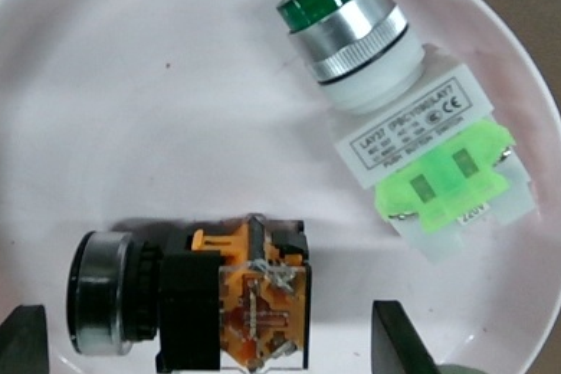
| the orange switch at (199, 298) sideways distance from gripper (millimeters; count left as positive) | +3 |
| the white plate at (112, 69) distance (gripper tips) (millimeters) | 78 |
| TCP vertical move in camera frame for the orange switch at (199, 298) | up |
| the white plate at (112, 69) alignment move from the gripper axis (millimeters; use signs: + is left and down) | +29, -72 |
